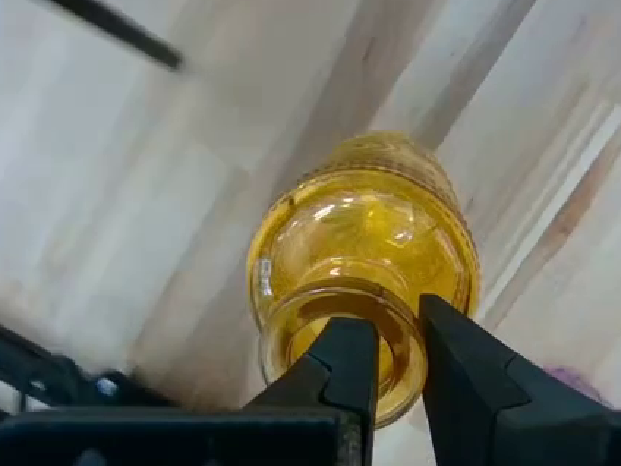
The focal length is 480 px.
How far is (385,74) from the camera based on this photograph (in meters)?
0.283

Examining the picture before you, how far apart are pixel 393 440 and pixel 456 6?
0.284 m

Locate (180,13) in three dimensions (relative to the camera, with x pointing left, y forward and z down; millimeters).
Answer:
(75, 285, -128)

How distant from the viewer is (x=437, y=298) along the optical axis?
0.330 ft

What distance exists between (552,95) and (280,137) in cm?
17.0

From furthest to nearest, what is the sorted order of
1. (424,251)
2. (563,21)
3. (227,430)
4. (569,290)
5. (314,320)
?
(569,290) → (563,21) → (424,251) → (314,320) → (227,430)

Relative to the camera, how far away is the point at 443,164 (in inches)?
11.42

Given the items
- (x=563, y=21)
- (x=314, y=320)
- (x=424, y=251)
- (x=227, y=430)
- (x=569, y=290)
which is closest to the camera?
(x=227, y=430)

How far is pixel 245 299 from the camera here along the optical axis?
312 millimetres

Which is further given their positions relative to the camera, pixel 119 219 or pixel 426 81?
pixel 119 219

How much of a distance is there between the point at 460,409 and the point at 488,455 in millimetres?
11

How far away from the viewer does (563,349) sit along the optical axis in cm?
30.6

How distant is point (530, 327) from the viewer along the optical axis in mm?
305

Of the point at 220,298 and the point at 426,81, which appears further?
the point at 220,298

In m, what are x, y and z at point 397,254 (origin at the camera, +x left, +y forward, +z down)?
(-0.021, 0.112, 0.005)

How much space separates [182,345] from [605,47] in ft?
1.072

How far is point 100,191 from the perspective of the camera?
1.002 ft

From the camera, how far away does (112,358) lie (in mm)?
323

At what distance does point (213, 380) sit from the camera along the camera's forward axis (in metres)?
0.323

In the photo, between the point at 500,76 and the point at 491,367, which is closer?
the point at 491,367

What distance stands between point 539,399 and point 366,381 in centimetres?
2.3

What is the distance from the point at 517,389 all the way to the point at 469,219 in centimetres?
24.6

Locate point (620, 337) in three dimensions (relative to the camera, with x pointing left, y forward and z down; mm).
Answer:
(-212, 302, 72)
